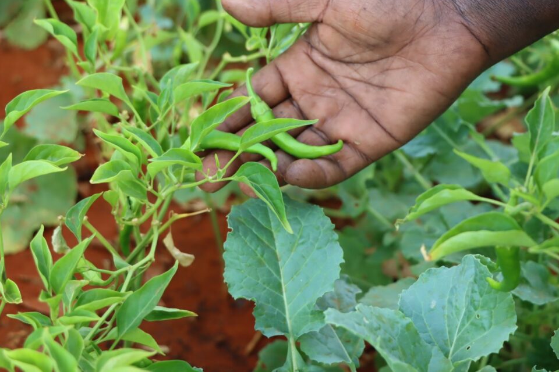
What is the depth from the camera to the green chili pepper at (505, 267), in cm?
78.7
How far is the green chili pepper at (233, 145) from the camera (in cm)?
86.8
